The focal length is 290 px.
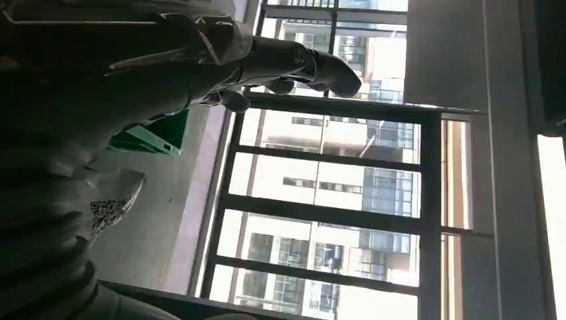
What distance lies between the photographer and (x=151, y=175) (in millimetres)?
569
